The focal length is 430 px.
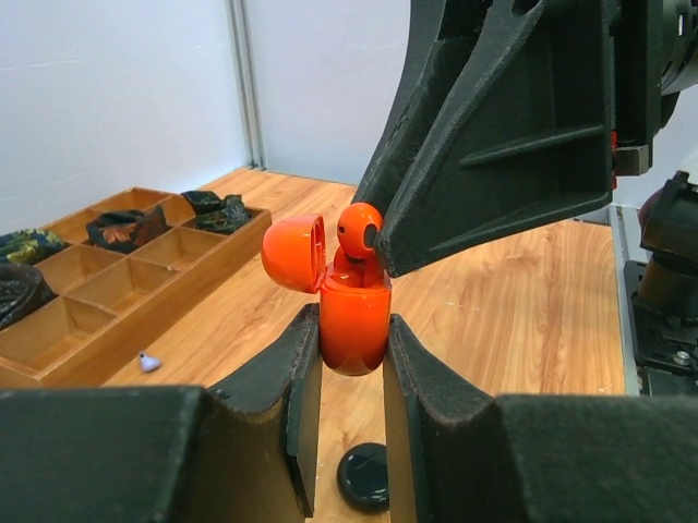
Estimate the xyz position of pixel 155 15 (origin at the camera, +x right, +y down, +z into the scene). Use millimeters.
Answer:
(-325, -405, 681)

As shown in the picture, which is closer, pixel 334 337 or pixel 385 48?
pixel 334 337

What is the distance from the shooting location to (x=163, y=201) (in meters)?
0.64

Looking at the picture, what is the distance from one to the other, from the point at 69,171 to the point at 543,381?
673mm

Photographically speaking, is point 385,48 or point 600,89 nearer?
point 600,89

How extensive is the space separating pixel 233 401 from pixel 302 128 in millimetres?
898

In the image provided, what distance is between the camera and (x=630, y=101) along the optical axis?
134 mm

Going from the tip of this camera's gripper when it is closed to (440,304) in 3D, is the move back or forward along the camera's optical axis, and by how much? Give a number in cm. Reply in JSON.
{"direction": "forward", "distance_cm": 34.0}

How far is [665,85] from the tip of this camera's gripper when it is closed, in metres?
0.15

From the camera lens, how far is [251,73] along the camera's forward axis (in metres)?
0.89

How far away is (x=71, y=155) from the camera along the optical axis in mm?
609

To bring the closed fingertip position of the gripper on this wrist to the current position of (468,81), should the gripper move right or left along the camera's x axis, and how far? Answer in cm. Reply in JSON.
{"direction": "right", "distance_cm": 3.1}

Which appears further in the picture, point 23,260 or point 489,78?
point 23,260

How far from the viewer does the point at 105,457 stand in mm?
31

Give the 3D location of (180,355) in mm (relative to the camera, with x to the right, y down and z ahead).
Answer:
(-174, 90, 422)

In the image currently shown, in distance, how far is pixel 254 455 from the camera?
0.05 m

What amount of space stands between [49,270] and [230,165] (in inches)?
19.62

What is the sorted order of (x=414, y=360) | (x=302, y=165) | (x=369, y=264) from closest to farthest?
(x=414, y=360) → (x=369, y=264) → (x=302, y=165)

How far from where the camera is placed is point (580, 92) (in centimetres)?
12.3

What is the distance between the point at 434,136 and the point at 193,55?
80.5 centimetres

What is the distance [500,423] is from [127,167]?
78.7 cm

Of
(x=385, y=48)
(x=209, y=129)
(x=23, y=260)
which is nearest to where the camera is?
(x=23, y=260)

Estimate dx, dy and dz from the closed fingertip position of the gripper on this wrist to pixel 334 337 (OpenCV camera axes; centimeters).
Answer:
(-0.5, 0.1, -3.4)

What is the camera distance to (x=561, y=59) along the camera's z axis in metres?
0.12

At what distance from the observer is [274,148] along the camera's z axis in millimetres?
964

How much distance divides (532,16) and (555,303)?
1.428 ft

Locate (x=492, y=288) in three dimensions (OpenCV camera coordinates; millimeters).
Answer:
(166, 28, 516)
